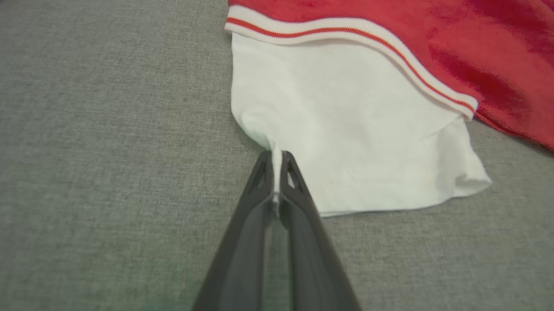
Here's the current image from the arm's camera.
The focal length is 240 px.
[request] Is the surface at (234, 36) set back farther from the camera than the surface at (120, 150)?
[reply] yes
[request] Is the surface at (325, 46) set back farther from the camera than the surface at (119, 108)?
[reply] yes
[request] Is the surface at (314, 240) set back farther from the camera than the surface at (195, 96)?
[reply] no
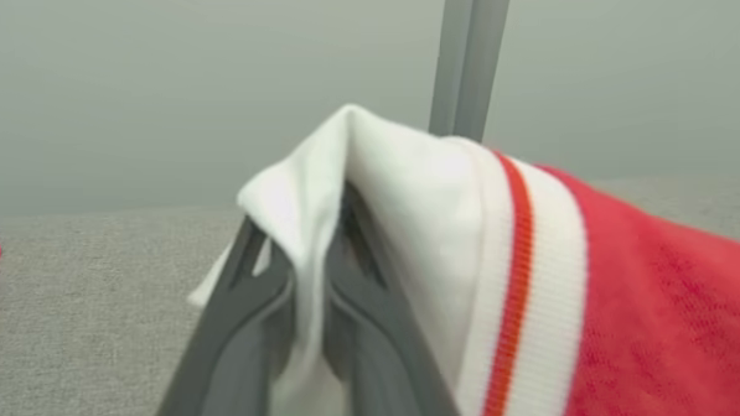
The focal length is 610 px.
[request] Is the surface at (16, 110) set back farther from the camera than the surface at (560, 66)?
[reply] no
[request] Is the surface at (42, 52) set back farther from the camera than the surface at (440, 91)?
[reply] no
[request] Is the surface at (201, 66) set back farther from the camera than the surface at (580, 157)?
[reply] no
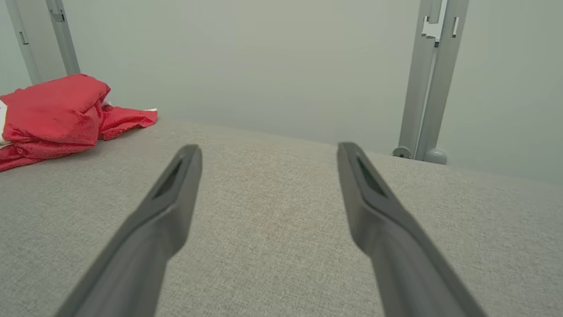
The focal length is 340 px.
[request] Is the surface at (123, 174) set back farther from the camera than the surface at (495, 167)?
[reply] no
[request] Is the surface at (536, 284) set back farther from the camera than the surface at (451, 121)?
[reply] no
